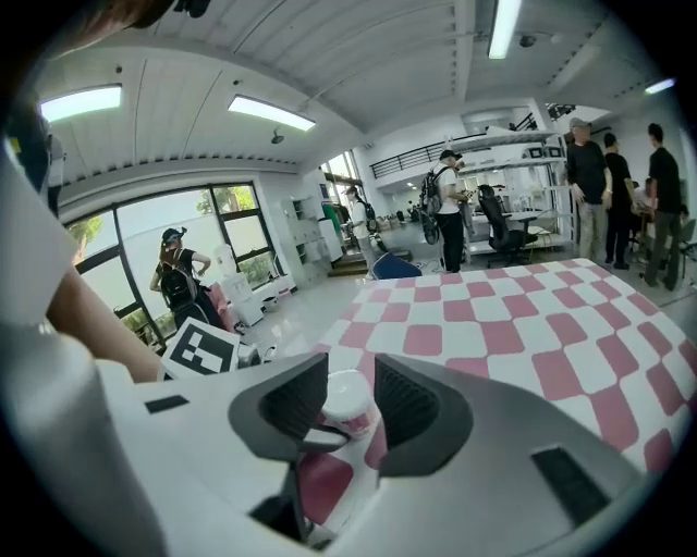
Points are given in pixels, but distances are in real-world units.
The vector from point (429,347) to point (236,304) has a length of 2.7 meters.
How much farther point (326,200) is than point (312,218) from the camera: 0.8 meters.
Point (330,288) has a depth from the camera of 3.1 meters.
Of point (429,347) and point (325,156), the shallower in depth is point (429,347).
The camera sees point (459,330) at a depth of 0.3 meters.
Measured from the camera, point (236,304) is 2.2 meters away.
